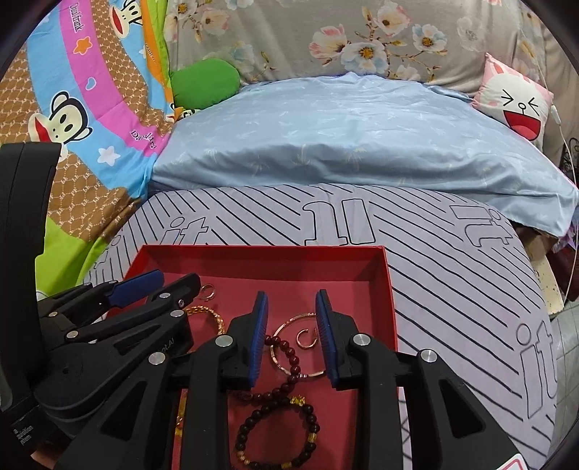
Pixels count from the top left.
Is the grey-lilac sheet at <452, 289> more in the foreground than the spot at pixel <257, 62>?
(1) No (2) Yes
(2)
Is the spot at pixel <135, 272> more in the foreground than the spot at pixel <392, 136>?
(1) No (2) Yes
(2)
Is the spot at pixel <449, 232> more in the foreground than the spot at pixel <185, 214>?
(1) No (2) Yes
(2)
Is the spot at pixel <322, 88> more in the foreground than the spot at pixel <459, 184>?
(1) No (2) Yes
(1)
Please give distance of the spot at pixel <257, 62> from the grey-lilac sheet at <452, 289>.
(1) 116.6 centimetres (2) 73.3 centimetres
(1)
